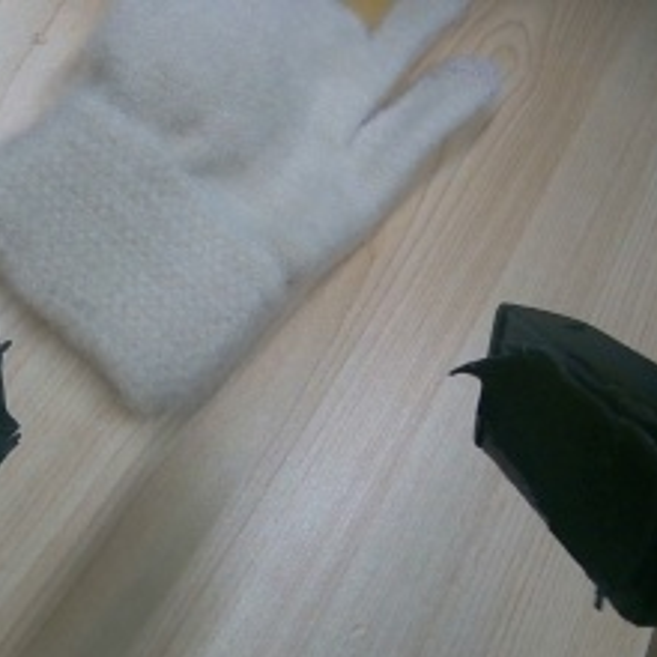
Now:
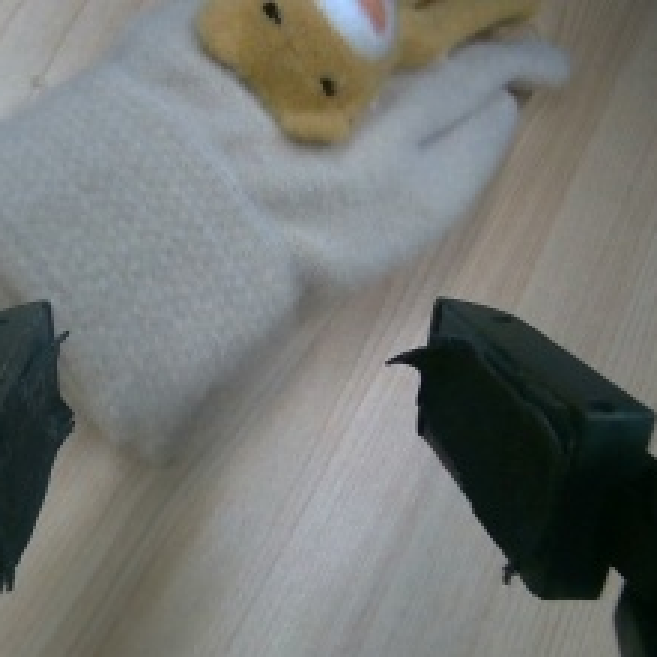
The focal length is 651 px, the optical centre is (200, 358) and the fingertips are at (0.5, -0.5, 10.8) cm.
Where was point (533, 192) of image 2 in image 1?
[515, 181]
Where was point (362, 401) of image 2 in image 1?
[342, 368]
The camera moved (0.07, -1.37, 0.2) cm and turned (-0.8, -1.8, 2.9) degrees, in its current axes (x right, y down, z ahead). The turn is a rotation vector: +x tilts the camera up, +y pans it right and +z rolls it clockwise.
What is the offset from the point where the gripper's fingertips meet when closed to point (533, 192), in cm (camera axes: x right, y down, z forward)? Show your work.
Same point in image 1: (515, 181)
Lens distortion: small
Corrected for the turn = (515, 181) rotated by (0.8, 1.8, -2.9) degrees = (532, 152)
Parallax in y = 152 - 192 = -40 px
Pixels from centre = 152 - 358 = -206 px
Depth = (focal length * move down - pixels from centre * move ahead) / parallax = (651 * (-1.37) - (-206) * 0.2) / (-40) = (-891.87 - (-41.2)) / (-40) = -850.67 / (-40) = 21.3 cm
Right of the camera = (x - centre x) * depth / focal length = (533 - 200) * 21.3 / 651 = 10.9 cm
Down from the camera = (y - centre y) * depth / focal length = (192 - 358) * 21.3 / 651 = -5.4 cm
From the fingertips = (right, down, depth) - fingertips = (10.9, -5.4, 21.3) - (0.5, -0.5, 10.8) = (10.4, -4.9, 10.5) cm
Between the fingers? no
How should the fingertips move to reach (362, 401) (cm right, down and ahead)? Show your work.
Same point in image 1: (342, 368)
Lens distortion: small
Corrected for the turn = (342, 368) rotated by (0.8, 1.8, -2.9) degrees = (364, 351)
Parallax in y = 351 - 401 = -50 px
Pixels from centre = 351 - 358 = -7 px
Depth = (focal length * move down - pixels from centre * move ahead) / parallax = (651 * (-1.37) - (-7) * 0.2) / (-50) = (-891.87 - (-1.4)) / (-50) = -890.47 / (-50) = 17.8 cm
Right of the camera = (x - centre x) * depth / focal length = (362 - 200) * 17.8 / 651 = 4.4 cm
Down from the camera = (y - centre y) * depth / focal length = (401 - 358) * 17.8 / 651 = 1.2 cm
From the fingertips = (right, down, depth) - fingertips = (4.4, 1.2, 17.8) - (0.5, -0.5, 10.8) = (3.9, 1.7, 7.0) cm
Between the fingers? no
